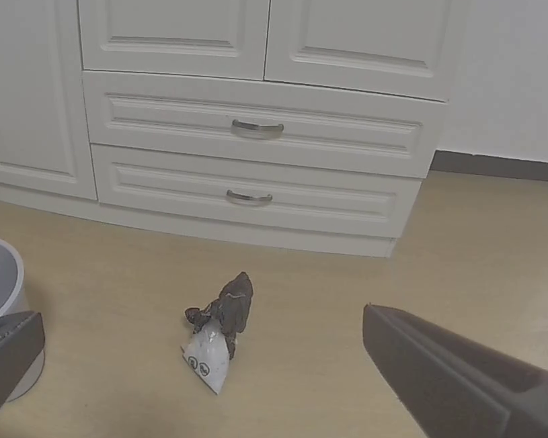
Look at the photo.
In camera coordinates, the spot at column 378, row 161 has a depth of 0.77 metres.
The estimated depth of the spot at column 175, row 379 from the camera is 0.62 metres.
Seen from the camera, the spot at column 3, row 139 lies at a depth of 0.73 metres.
Between the spot at column 228, row 382 and the spot at column 155, row 197, the greater distance from the camera belongs to the spot at column 155, row 197.
In camera coordinates, the spot at column 323, row 124 has a depth of 0.72 metres.
